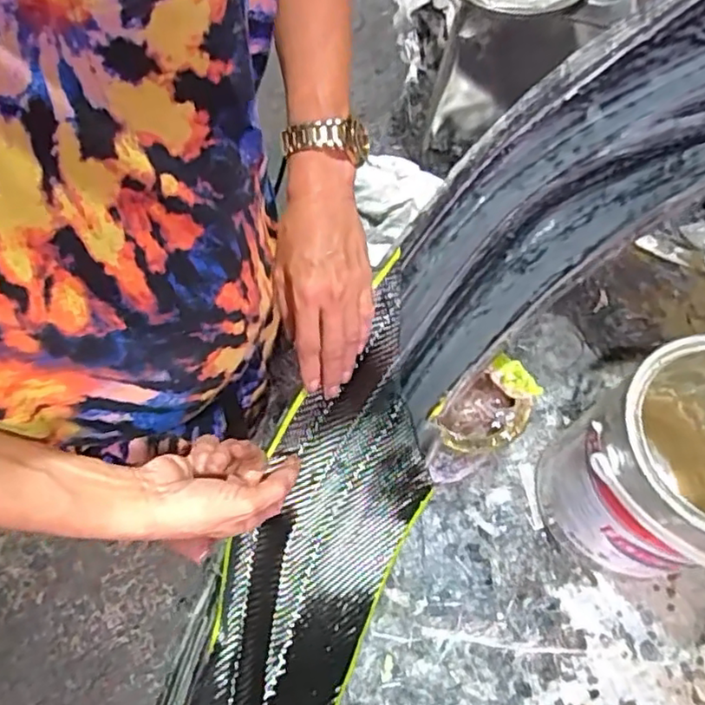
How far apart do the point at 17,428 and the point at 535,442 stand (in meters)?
0.509

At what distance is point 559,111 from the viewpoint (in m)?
0.495

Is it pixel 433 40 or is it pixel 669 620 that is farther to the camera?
pixel 433 40

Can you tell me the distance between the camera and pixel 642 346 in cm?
72.2

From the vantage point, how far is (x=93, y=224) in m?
0.295

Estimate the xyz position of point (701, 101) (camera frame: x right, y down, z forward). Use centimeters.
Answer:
(24.9, -18.0, 46.5)

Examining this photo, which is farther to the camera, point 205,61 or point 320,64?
point 320,64

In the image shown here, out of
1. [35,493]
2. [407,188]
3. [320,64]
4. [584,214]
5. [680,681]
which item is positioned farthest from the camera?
[407,188]

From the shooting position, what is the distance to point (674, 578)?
61.7 centimetres

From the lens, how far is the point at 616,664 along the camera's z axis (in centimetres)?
58.4

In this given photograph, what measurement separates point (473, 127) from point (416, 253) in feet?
1.207

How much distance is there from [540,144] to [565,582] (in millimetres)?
412

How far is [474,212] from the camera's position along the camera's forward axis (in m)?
0.533

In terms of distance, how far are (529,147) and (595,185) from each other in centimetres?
6.2

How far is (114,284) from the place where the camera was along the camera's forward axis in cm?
32.5

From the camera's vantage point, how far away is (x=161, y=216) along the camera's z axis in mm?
337

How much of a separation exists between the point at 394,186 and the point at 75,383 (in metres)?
0.468

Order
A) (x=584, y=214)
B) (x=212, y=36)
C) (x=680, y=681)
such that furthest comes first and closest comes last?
1. (x=680, y=681)
2. (x=584, y=214)
3. (x=212, y=36)

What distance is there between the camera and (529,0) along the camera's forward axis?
1.942 ft

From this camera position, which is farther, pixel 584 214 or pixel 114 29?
pixel 584 214

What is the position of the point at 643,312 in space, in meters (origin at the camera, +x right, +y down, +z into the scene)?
(0.339, -0.045, 0.744)

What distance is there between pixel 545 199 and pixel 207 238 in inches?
11.04

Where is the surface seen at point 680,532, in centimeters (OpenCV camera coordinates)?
(22.4, 12.5, 43.2)
